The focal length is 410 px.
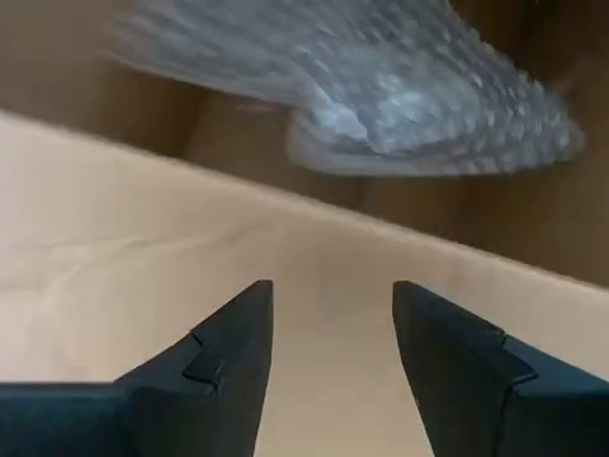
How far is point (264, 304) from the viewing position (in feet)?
0.299

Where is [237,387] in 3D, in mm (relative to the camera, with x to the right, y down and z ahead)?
(-11, 27, 69)

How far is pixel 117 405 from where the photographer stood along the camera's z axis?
0.034 meters

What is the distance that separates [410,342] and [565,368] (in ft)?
0.118

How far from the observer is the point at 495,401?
0.062m

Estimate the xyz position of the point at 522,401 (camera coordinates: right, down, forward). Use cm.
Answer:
(3.0, 2.4, 5.6)

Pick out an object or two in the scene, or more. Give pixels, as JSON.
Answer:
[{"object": "bubble wrap", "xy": [399, 88]}]

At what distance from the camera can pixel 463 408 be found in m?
0.071

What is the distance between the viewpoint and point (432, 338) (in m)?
0.083

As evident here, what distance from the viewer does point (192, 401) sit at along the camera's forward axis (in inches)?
1.92

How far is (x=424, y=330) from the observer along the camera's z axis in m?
0.086

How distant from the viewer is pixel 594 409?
0.145 feet

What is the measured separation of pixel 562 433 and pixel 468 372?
21mm
